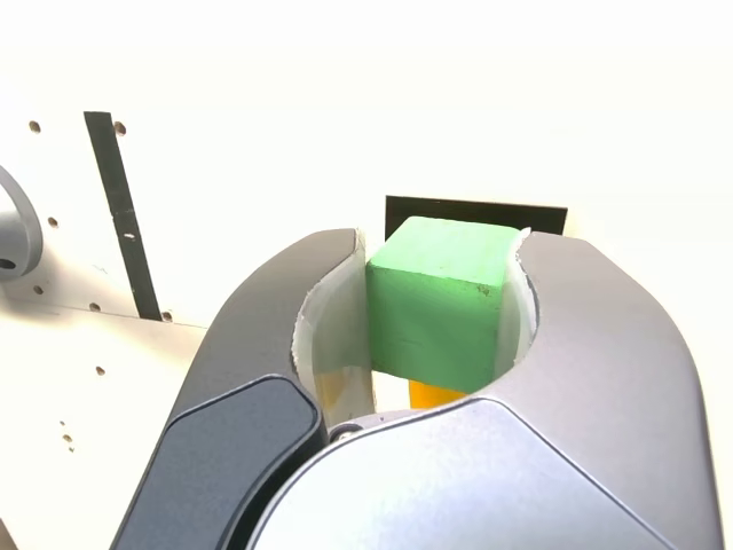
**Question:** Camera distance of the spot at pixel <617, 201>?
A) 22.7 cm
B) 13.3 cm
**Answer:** A

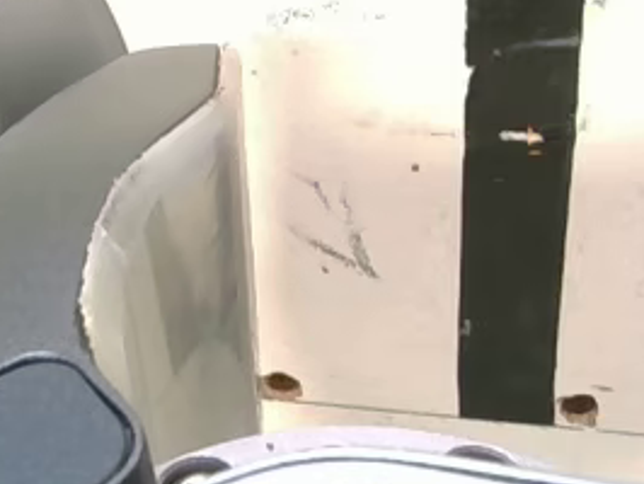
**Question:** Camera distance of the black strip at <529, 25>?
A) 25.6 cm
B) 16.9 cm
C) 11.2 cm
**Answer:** B

